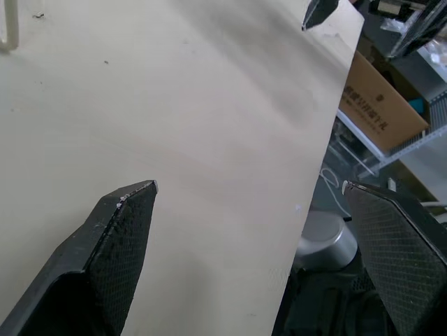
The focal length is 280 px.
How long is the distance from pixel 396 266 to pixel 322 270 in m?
0.326

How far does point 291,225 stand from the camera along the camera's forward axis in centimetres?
16.3

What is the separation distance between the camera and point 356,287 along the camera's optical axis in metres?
0.299

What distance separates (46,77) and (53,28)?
36 mm

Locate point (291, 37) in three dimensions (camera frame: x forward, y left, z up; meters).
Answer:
(0.326, -0.078, 0.154)

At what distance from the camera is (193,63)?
7.63 inches

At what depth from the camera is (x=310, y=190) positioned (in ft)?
0.632

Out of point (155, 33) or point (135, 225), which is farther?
point (155, 33)

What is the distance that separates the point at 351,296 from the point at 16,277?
300 millimetres

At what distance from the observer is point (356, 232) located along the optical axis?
93 mm

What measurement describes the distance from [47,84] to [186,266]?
102 millimetres

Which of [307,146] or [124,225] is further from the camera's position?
[307,146]

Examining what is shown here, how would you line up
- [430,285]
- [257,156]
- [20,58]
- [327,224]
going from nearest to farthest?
[430,285]
[20,58]
[257,156]
[327,224]

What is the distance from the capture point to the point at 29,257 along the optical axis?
8.6cm

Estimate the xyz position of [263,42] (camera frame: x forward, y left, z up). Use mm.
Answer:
(275, -39, 125)

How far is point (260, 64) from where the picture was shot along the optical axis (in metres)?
0.248

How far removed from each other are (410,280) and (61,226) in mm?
106

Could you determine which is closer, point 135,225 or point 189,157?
point 135,225

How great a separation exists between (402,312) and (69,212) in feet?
0.353

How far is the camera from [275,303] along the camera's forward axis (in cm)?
13.0

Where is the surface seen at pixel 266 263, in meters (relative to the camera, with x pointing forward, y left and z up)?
(0.139, -0.021, -0.048)

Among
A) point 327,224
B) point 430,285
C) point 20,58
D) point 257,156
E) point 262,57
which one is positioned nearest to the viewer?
point 430,285

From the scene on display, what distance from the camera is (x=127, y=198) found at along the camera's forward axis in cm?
7.5
